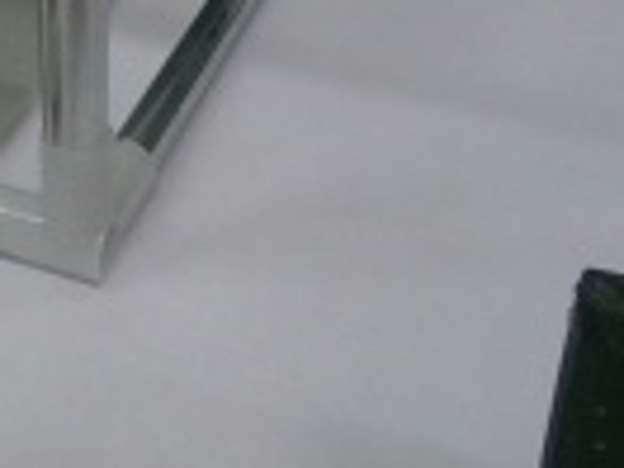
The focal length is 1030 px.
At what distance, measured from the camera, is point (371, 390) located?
0.16 m

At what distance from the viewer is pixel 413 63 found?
23.3cm

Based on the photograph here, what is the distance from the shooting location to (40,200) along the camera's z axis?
0.17 meters

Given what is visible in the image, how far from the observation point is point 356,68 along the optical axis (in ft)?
0.75

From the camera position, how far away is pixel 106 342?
16.1 centimetres

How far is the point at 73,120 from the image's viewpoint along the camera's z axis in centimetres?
15.4

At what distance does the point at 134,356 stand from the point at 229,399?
16mm

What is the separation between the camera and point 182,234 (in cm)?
18.2

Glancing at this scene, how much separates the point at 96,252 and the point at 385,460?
0.06m

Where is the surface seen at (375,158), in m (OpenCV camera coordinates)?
(0.011, -0.014, 0.206)

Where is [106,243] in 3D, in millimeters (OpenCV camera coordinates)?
(-34, 2, 170)

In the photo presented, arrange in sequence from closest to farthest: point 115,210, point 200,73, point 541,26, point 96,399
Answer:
1. point 96,399
2. point 115,210
3. point 200,73
4. point 541,26

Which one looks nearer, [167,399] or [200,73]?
[167,399]

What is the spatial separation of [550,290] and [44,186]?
0.09 m

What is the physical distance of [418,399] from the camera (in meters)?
0.16

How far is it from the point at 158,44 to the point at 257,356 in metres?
0.09

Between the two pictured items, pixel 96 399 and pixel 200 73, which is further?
pixel 200 73

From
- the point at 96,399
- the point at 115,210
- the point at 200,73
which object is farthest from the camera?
the point at 200,73

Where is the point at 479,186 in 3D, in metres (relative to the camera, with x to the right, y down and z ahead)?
(0.029, -0.008, 0.203)

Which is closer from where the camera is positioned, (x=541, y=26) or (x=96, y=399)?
(x=96, y=399)

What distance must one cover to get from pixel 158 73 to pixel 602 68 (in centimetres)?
9.5

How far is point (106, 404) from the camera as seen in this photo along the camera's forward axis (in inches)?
5.94

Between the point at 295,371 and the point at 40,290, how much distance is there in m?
0.04
